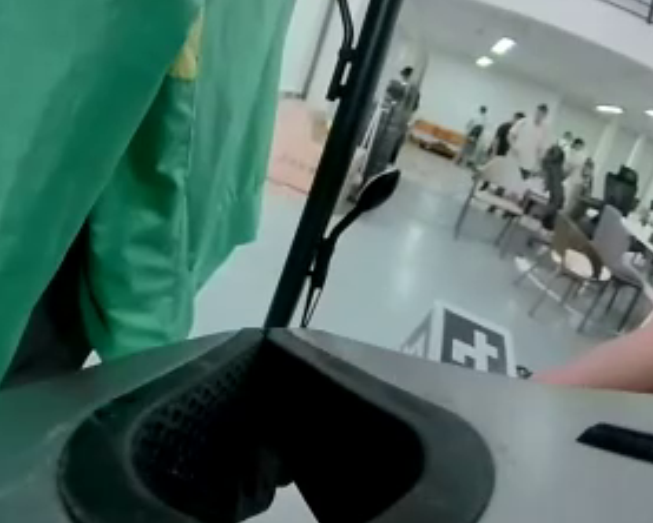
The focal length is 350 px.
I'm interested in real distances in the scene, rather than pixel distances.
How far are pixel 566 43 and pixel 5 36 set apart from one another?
5278 millimetres

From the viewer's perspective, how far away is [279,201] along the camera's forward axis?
106.61 inches

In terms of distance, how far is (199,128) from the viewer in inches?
10.01

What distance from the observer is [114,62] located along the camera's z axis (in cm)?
5.6

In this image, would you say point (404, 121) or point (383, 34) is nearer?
point (383, 34)

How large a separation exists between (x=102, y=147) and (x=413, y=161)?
4491 millimetres

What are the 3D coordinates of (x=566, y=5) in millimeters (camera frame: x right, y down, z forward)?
(3051, -2751, 3259)

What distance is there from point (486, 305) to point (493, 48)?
3272 millimetres

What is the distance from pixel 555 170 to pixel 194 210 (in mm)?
3946

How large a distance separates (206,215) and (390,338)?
168.4 cm

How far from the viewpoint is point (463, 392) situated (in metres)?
0.08

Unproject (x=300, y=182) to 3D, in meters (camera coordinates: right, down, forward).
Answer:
(-0.197, -0.622, 2.799)

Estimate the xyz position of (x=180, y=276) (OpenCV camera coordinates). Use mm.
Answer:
(-101, 14, 240)

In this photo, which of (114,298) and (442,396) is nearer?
(442,396)

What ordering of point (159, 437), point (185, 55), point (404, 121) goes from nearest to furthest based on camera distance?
point (159, 437) < point (185, 55) < point (404, 121)

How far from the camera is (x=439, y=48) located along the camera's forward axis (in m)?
3.93

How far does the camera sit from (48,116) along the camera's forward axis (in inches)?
2.17

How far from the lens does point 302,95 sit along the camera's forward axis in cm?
327.7

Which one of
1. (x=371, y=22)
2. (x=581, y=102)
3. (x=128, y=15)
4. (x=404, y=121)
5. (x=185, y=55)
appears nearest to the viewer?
(x=128, y=15)

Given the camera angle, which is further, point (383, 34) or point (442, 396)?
point (383, 34)

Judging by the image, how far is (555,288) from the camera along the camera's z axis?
301.2cm

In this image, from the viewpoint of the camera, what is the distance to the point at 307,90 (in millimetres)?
3282

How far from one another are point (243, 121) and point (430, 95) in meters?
4.53
